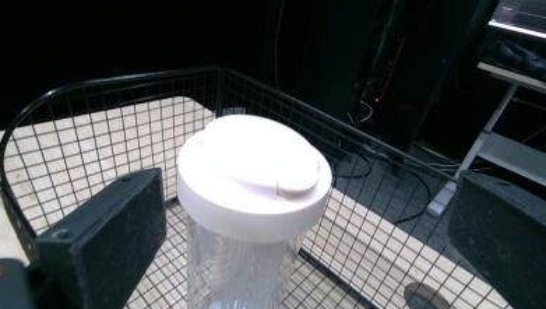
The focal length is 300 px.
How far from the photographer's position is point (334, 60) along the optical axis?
152.9cm

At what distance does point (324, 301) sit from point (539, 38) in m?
1.657

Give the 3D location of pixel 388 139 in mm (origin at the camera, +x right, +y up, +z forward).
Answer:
(629, 83, 1639)

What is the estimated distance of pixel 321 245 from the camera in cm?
35.5

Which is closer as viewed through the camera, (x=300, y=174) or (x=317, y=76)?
(x=300, y=174)

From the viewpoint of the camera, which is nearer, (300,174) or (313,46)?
(300,174)

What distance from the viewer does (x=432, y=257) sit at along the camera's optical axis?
366 millimetres

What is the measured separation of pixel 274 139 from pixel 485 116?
5.947 ft

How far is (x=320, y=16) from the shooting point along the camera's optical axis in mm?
1491

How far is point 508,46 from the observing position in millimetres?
1104

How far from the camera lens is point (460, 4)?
1230mm

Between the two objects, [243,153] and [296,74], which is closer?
[243,153]

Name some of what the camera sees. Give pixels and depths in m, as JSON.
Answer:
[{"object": "lid", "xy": [254, 172], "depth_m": 0.142}]

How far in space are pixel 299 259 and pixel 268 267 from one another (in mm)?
177

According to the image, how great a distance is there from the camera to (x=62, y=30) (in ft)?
3.044

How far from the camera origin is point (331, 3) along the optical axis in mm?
1436

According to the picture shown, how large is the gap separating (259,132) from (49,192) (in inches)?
12.54

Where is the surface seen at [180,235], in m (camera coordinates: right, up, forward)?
(-0.101, -0.089, 0.331)
